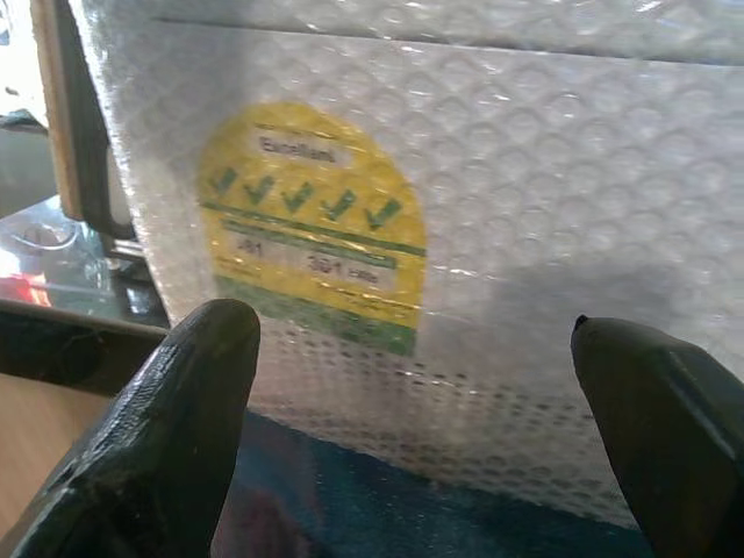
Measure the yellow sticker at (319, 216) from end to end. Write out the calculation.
Actual size ≈ 8.0 cm
Edges: (199, 177), (425, 252)
Size in the image = √((425 - 199)² + (252 - 177)²) = 238 px
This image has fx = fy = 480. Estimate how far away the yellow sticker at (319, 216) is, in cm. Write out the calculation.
Distance from the camera = focal length · actual size / size in the image = 480 · 8.0 / 238 = 16.1 cm
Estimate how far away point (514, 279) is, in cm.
13.1
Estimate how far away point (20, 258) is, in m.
0.468
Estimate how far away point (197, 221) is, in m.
0.171
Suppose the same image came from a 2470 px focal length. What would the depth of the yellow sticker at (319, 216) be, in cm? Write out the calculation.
Distance from the camera = focal length · actual size / size in the image = 2470 · 8.0 / 238 = 83.0 cm
